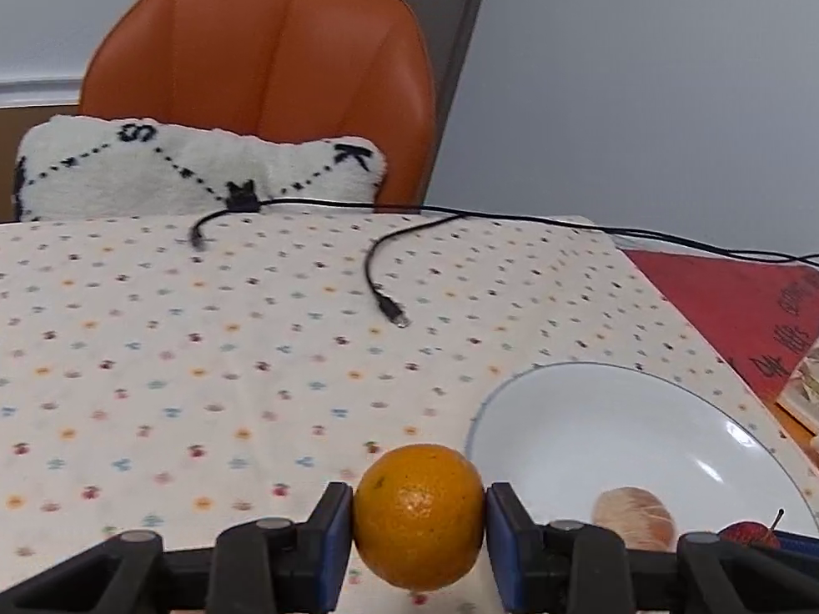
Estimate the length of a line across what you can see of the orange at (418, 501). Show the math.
Physical size ≈ 3.7 cm
Edge pixels: (418, 444), (418, 592)
Apparent size = 592 − 444 = 148 px
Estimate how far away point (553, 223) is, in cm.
59.9
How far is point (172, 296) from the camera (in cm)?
36.8
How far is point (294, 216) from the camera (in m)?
0.49
